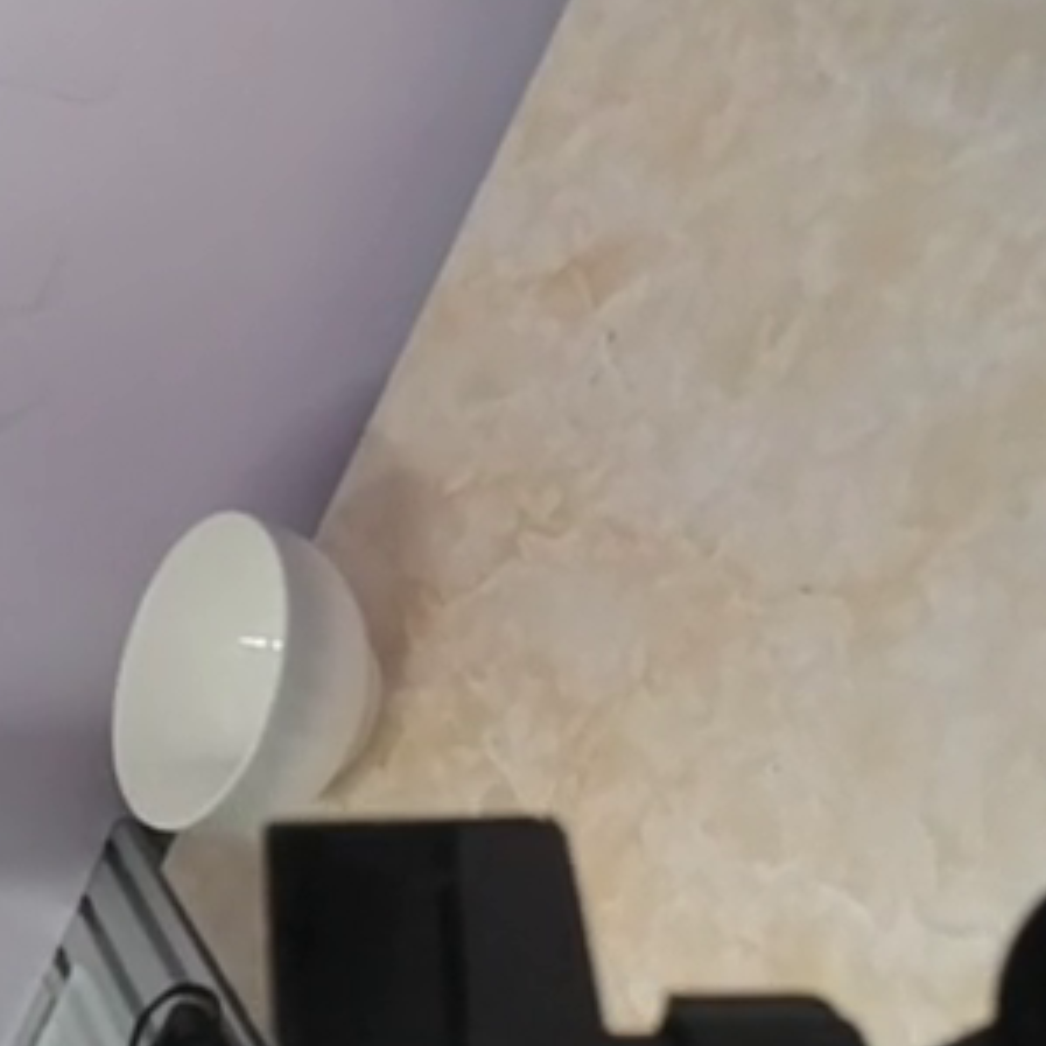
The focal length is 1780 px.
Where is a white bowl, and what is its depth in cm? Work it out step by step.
Pixel: (236, 578)
Opposite edges: (244, 516), (244, 830)
Apparent span = 830 - 516 = 314 px
Actual span ≈ 11.3 cm
Distance = focal length × actual span / apparent span = 1780 × 11.3 / 314 = 64.1 cm
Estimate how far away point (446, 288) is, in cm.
69.6
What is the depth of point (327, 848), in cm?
14.3
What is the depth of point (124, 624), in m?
0.762
